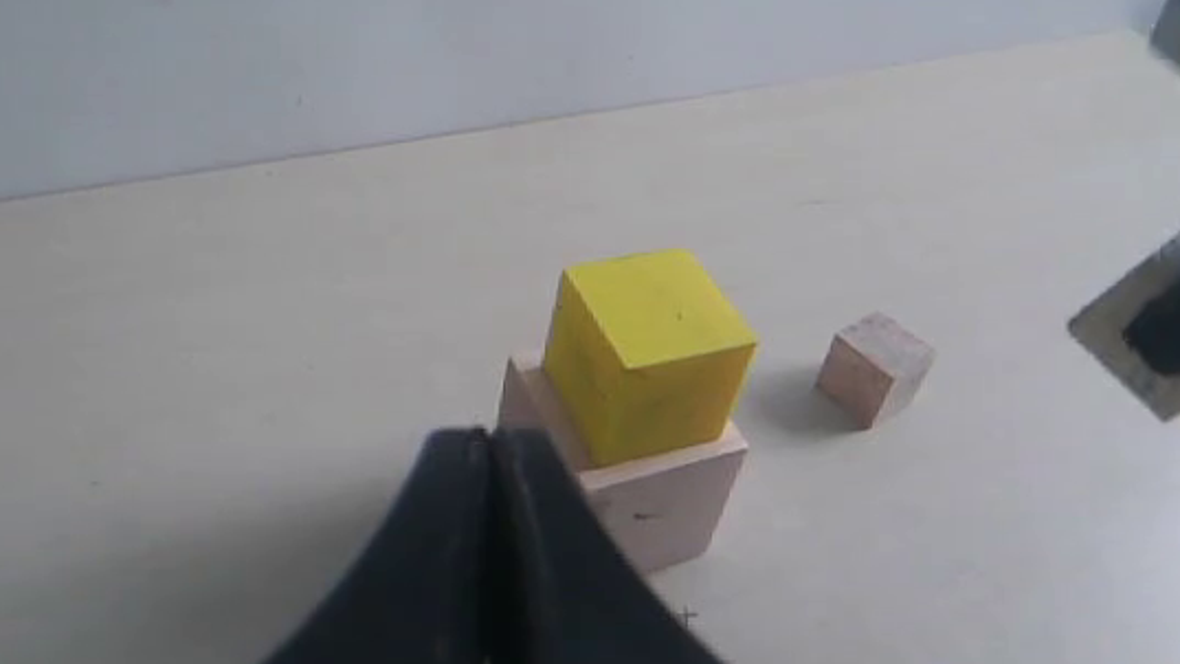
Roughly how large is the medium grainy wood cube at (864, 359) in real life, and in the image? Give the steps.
Physical size: about 5.3 cm
Opposite edges: (835, 335), (911, 399)
Size in pixels = sqrt((911 - 835)^2 + (399 - 335)^2) = 99 px
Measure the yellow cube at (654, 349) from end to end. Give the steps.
Physical size: about 9.0 cm
Opposite edges: (548, 376), (748, 327)
Size in pixels = sqrt((748 - 548)^2 + (376 - 327)^2) = 206 px
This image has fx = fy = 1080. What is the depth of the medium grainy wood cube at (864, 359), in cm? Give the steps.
Distance from the camera = focal length * physical size / size in pixels = 1080 * 5.3 / 99 = 57.8 cm
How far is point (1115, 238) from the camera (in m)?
0.75
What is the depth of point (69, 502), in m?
0.50
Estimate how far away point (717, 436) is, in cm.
46.2
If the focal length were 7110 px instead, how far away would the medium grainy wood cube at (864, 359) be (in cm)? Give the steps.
Distance from the camera = focal length * physical size / size in pixels = 7110 * 5.3 / 99 = 380.6 cm
